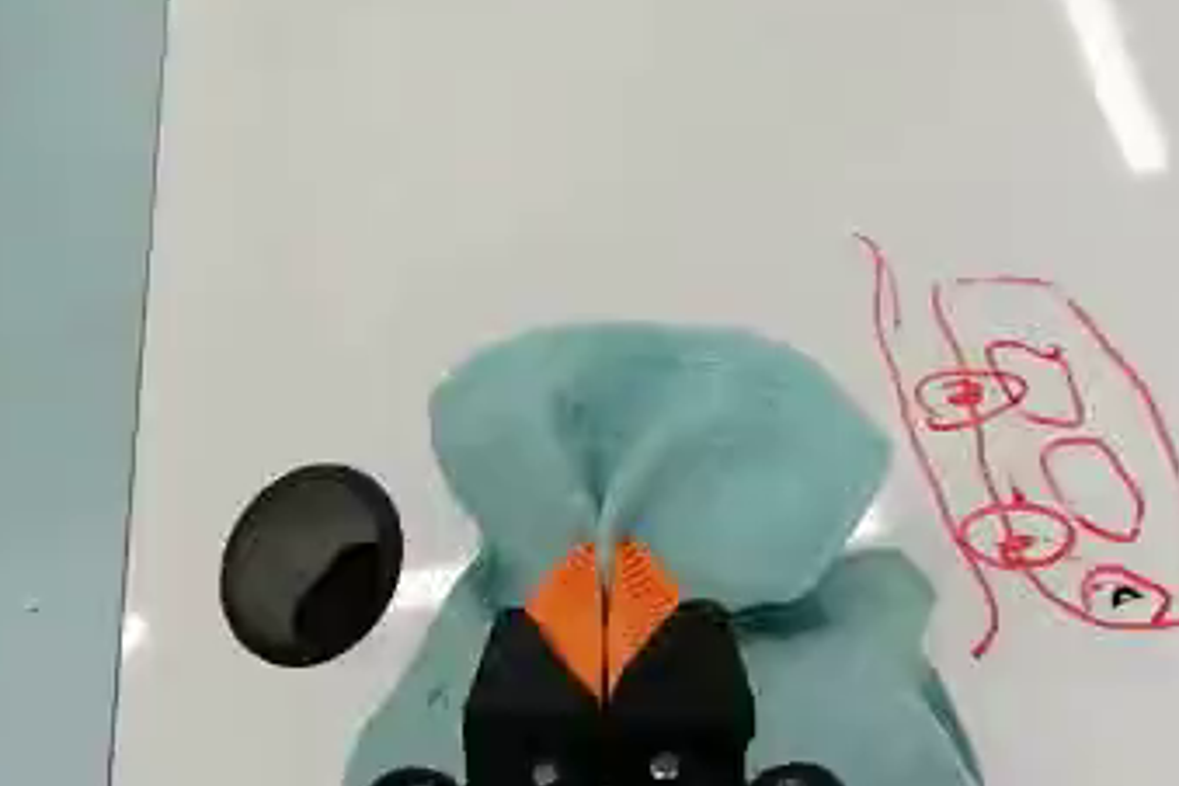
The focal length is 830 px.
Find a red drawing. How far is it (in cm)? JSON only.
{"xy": [1041, 439], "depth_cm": 29.3}
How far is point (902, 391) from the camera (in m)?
0.313
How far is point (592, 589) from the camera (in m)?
0.171
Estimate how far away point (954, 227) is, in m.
0.331
